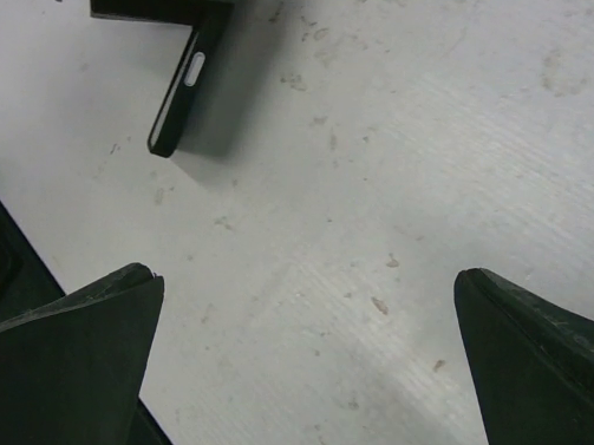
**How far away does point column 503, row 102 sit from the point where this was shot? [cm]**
25.4 cm

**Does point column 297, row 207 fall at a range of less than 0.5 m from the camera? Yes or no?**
Yes

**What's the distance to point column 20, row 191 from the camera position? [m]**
0.434 m

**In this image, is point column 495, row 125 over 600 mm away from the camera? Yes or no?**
No

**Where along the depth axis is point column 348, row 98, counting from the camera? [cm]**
29.7 cm

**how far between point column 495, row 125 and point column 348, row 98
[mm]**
85 mm

